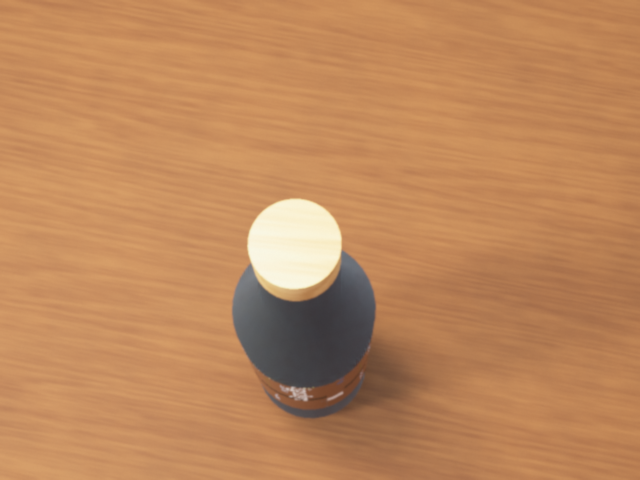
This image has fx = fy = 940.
When the surface at (344, 385) and the bottle near (304, 311) are compared by distance to the camera, the closer is the bottle near (304, 311).
Along the camera's viewing axis, the surface at (290, 205) is 30.7 cm out.
The picture puts the surface at (491, 348) at a depth of 52.5 cm.
For the surface at (270, 306) versus the surface at (0, 438), the deeper object is the surface at (0, 438).
Measured from the camera, the surface at (22, 443) is 51.3 cm away.
